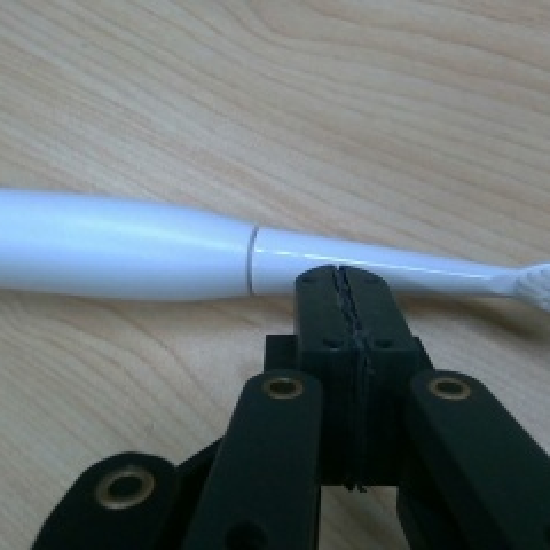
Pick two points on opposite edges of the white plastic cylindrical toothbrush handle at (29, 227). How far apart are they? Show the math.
True span ≈ 2.4 cm
Endpoints: (24, 290), (33, 192)
Span in pixels = √((33 - 24)² + (290 - 192)²) = 98 px
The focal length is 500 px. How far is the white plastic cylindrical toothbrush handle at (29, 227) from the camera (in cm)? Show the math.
Distance from the camera = focal length · true span / span in pixels = 500 · 2.4 / 98 = 12.2 cm
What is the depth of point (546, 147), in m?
0.133
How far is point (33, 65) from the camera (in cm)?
16.1
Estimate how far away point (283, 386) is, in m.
0.073
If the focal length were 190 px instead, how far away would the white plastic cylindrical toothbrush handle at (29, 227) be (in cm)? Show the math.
Distance from the camera = focal length · true span / span in pixels = 190 · 2.4 / 98 = 4.7 cm
